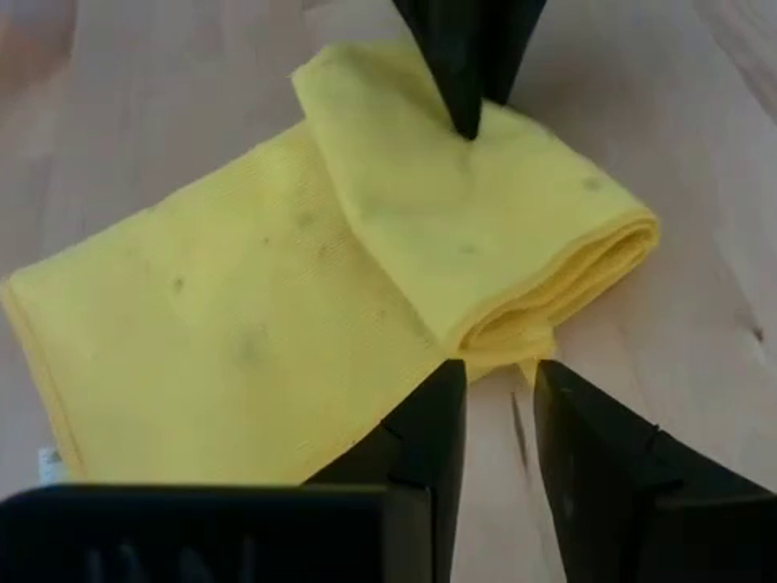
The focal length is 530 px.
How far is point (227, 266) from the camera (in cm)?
21.4
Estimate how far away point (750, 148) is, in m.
0.211
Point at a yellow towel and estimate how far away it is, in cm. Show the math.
Position in the image: (387, 248)
Opposite edges: (68, 466), (540, 126)
Span in the image = sqrt((540 - 68)^2 + (466 - 126)^2) = 582 px
True span ≈ 21.4 cm
Distance from the camera = focal length * true span / span in the image = 530 * 21.4 / 582 = 19.5 cm
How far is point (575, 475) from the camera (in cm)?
7.8
